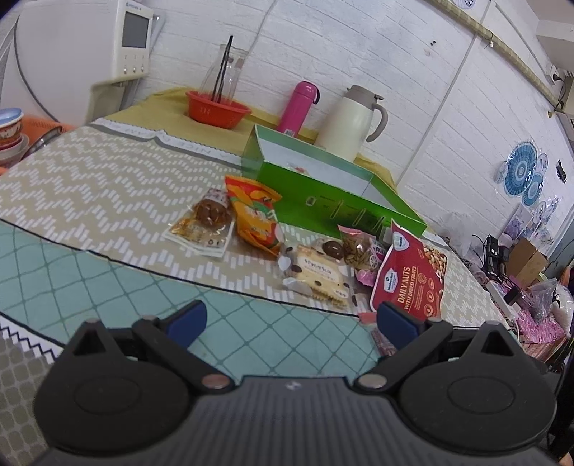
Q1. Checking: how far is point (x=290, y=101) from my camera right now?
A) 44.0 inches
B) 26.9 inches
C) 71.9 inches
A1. B)

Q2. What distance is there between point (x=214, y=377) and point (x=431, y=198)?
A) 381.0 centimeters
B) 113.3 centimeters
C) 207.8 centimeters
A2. B)

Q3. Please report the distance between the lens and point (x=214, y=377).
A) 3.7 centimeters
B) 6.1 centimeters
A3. B)

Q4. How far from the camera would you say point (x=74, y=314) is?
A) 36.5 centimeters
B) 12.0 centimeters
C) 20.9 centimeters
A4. B)

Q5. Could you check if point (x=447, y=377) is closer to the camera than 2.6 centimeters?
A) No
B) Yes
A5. A)

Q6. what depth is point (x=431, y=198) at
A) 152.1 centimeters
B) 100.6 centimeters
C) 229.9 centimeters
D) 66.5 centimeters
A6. B)

